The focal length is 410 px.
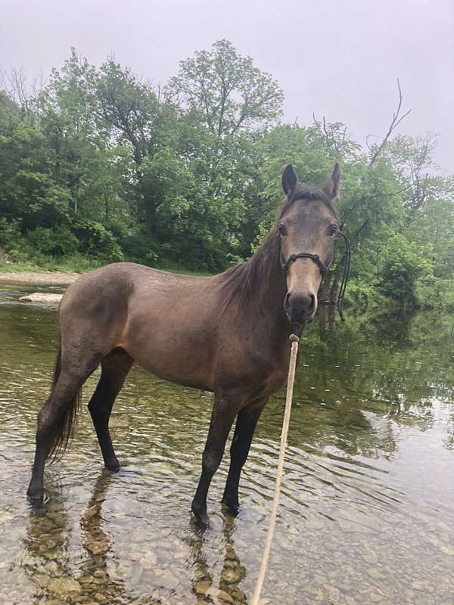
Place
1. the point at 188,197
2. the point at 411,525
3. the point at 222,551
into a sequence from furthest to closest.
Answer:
the point at 188,197 > the point at 411,525 > the point at 222,551

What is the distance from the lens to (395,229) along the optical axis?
87.4 ft

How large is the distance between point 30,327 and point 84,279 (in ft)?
26.8

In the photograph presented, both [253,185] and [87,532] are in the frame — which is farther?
[253,185]

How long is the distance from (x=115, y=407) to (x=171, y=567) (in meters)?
3.43

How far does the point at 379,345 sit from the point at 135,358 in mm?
12293

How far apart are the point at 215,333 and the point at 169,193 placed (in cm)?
3449

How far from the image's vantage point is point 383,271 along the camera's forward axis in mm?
33938

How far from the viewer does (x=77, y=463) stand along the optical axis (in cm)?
430

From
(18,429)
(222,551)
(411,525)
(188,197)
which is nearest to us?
(222,551)

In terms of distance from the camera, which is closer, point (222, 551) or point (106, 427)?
point (222, 551)

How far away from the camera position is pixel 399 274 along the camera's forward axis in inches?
1330

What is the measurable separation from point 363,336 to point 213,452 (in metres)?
14.3

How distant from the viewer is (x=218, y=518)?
11.6 ft

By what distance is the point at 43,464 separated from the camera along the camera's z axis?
12.0 feet

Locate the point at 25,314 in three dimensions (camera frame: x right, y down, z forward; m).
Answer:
(-6.32, 0.37, 12.95)

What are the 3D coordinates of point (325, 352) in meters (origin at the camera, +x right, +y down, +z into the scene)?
(2.93, 1.49, 12.26)

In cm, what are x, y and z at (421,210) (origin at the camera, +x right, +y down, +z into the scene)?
(2044, -965, 4334)

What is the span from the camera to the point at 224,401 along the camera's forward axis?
3.31 metres

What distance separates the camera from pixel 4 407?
218 inches

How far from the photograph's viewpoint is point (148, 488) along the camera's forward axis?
3.93m

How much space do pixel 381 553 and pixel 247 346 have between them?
1.93 meters
